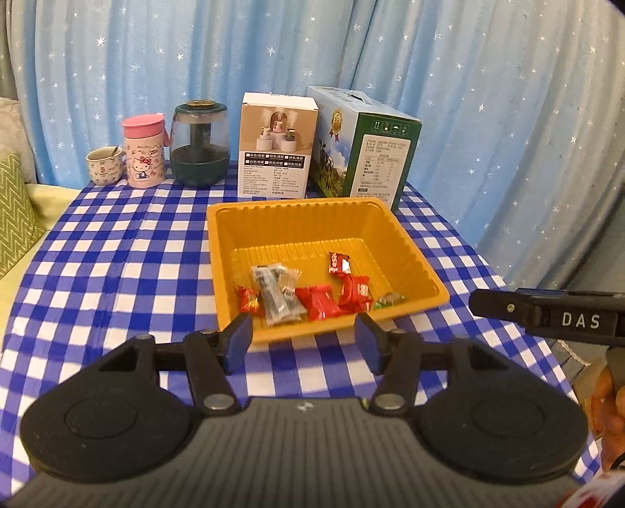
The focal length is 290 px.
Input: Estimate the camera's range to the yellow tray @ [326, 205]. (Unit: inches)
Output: 17.0 inches
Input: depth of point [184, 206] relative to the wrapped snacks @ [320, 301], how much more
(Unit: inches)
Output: 6.2 inches
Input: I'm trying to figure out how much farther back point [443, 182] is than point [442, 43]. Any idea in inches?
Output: 10.5 inches
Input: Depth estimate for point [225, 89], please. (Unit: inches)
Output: 27.4 inches
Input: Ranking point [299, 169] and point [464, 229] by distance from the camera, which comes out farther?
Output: point [464, 229]
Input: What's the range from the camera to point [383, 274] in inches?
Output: 16.9 inches
